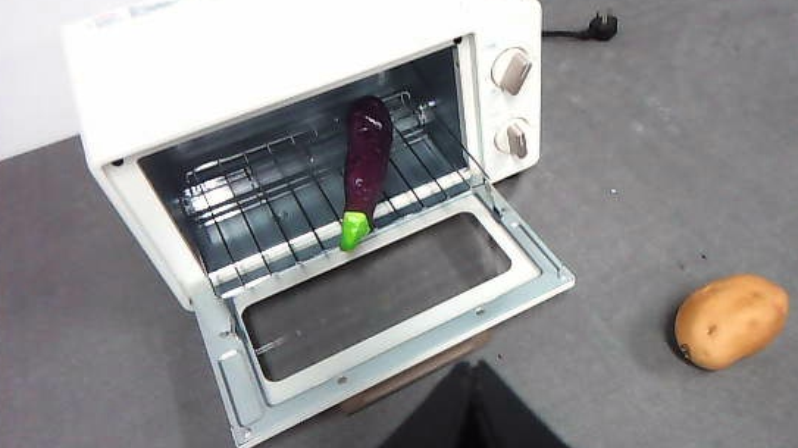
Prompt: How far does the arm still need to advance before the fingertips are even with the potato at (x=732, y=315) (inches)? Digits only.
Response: 13.9

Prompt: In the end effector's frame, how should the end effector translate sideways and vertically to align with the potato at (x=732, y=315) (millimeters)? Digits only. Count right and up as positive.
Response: (197, -154)

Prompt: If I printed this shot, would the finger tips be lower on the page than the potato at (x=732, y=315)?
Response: yes

